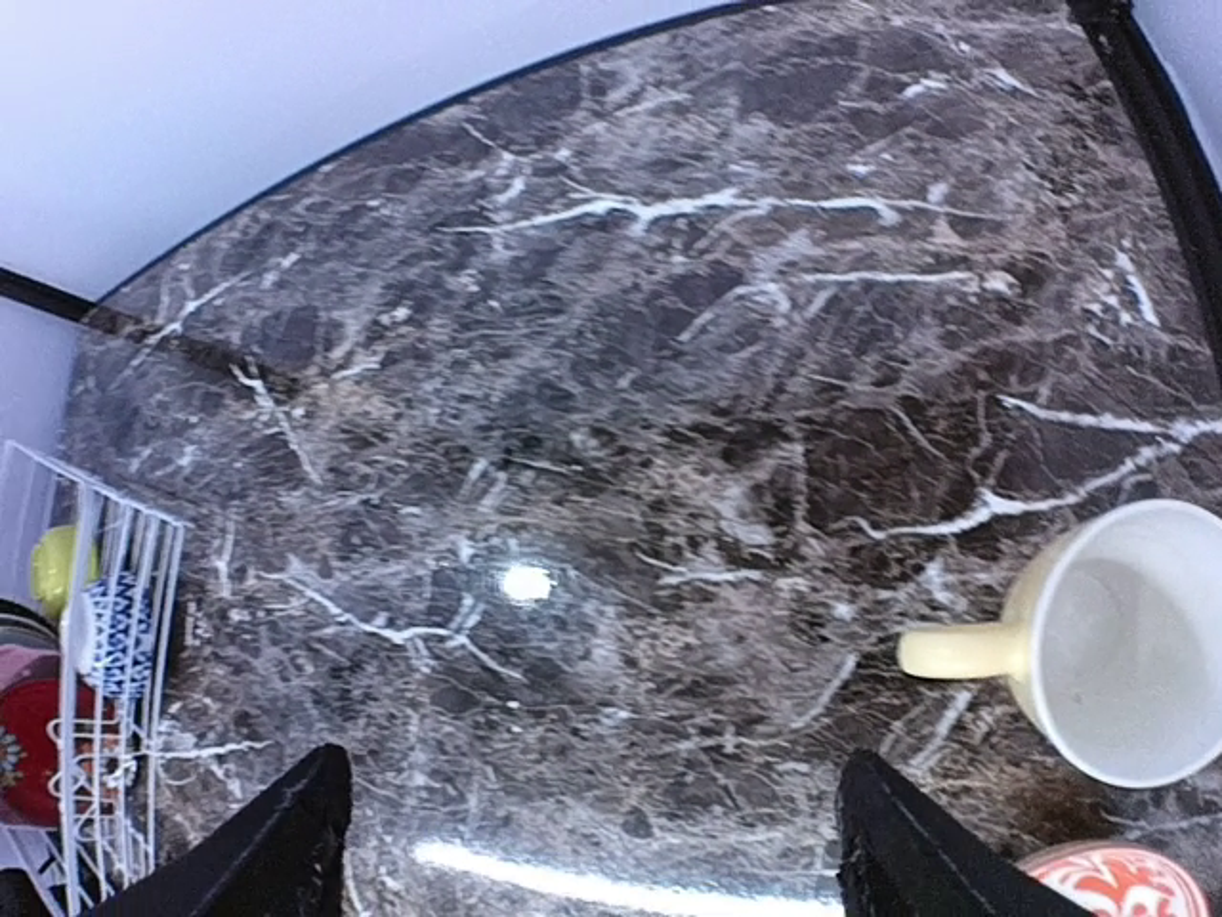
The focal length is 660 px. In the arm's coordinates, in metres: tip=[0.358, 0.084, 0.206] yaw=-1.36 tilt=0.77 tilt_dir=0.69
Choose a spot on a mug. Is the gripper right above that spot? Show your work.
Mug: at (1104, 640)
Spot straight below the gripper: (782, 669)
Offset right in the image ≈ 0.144 m
Offset up in the image ≈ 0.001 m
Image right, in the arm's axes = (cos(yaw), sin(yaw)) = (cos(-1.36), sin(-1.36)) = (0.209, -0.978)
Image up, in the arm's axes = (-sin(yaw), cos(yaw)) = (0.978, 0.209)
Move = offset right · image right + offset up · image up = 0.144 · (0.209, -0.978) + 0.001 · (0.978, 0.209) = (0.031, -0.141) m
Goal = tip + move = (0.358, 0.084) + (0.031, -0.141) = (0.389, -0.057) m
Length of the move = √(0.031² + (-0.141)²) = 0.144 m
Lined up (within 0.02 m)? 0.144 ≥ 0.02, so no
